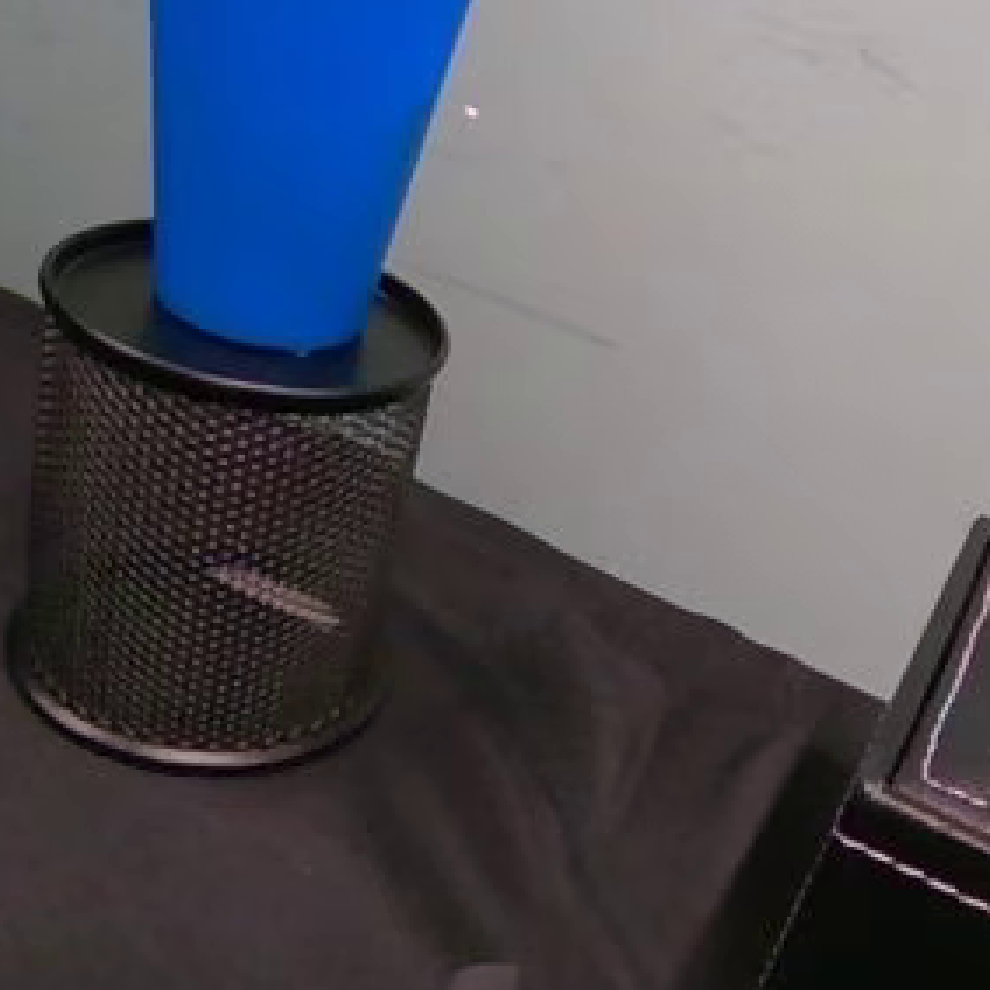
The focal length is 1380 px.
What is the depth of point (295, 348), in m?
0.29
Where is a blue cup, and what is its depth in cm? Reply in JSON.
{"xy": [302, 8], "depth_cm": 24.3}
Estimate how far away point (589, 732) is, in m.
0.36
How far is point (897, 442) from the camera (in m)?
0.70
